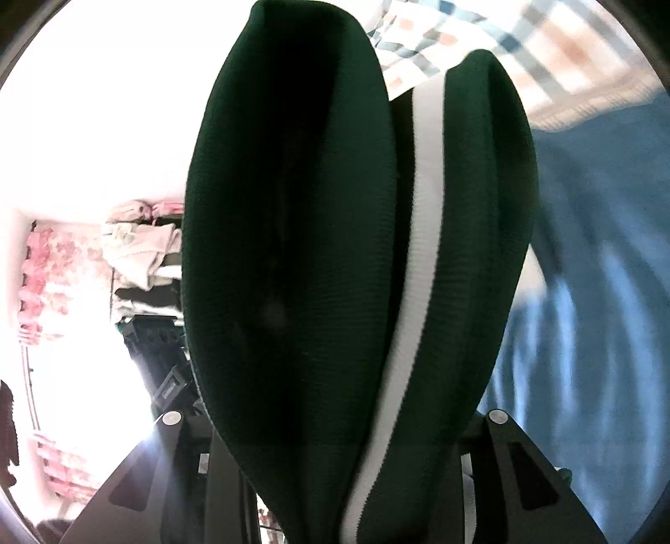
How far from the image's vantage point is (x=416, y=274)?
52 millimetres

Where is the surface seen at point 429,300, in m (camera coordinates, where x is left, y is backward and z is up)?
(-0.020, -0.050, -0.003)

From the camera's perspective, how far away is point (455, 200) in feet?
0.152

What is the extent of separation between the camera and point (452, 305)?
0.048 meters

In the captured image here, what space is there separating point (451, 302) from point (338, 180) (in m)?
0.035

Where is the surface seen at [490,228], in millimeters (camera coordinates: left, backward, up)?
(-33, -45, 11)

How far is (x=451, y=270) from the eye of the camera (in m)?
0.048

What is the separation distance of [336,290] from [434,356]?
25 mm

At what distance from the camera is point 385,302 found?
5.3 cm

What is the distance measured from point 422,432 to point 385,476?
0.016 meters

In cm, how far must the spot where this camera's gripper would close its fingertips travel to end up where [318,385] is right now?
7.6

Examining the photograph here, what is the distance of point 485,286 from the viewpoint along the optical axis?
47mm

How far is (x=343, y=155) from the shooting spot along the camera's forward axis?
52 mm

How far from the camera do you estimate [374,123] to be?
0.164 feet

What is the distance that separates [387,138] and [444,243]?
26 millimetres

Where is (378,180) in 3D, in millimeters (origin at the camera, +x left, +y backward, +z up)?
(-10, -51, 22)

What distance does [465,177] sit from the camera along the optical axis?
1.77 inches

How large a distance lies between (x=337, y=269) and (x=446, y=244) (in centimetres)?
2.3

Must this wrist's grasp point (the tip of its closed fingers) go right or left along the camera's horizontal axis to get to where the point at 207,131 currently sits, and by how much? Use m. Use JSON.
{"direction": "left", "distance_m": 0.028}

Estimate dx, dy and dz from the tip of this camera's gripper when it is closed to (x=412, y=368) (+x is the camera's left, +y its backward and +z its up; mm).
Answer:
(-16, 78, 19)

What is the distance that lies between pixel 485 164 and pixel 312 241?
4.1 cm
